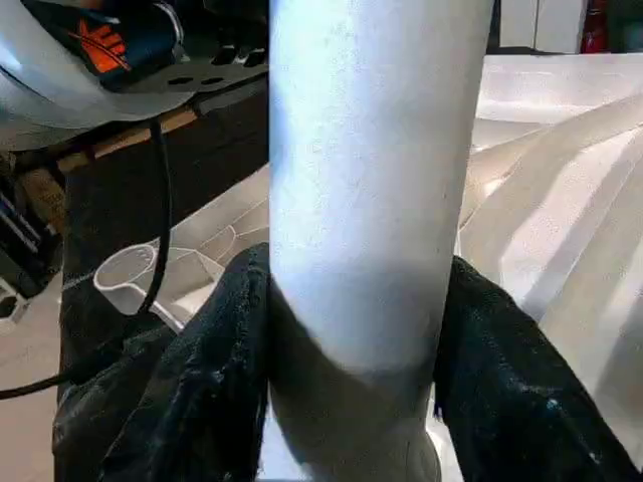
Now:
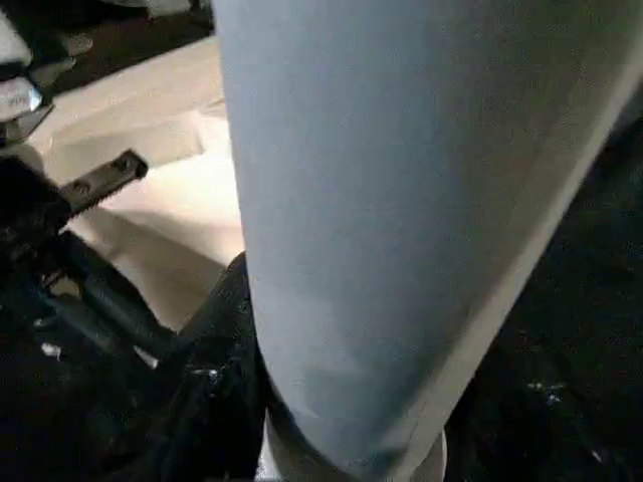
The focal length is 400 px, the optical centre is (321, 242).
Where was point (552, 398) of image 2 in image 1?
on the gripper
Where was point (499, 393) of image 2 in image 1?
on the gripper
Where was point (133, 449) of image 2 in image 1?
on the gripper
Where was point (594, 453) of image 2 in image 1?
on the gripper
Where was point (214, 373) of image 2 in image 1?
on the gripper
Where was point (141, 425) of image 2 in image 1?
on the gripper
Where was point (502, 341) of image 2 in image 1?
on the gripper
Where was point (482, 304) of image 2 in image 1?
on the gripper
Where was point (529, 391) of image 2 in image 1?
on the gripper
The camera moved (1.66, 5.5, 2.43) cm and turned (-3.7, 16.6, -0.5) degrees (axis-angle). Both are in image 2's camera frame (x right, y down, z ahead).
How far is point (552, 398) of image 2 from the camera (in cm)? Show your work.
Same point in image 1: it moves with the camera, so can't triangulate
Depth by eye: about 6.1 cm
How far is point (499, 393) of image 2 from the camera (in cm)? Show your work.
Same point in image 1: it moves with the camera, so can't triangulate
Depth by eye: about 6.7 cm
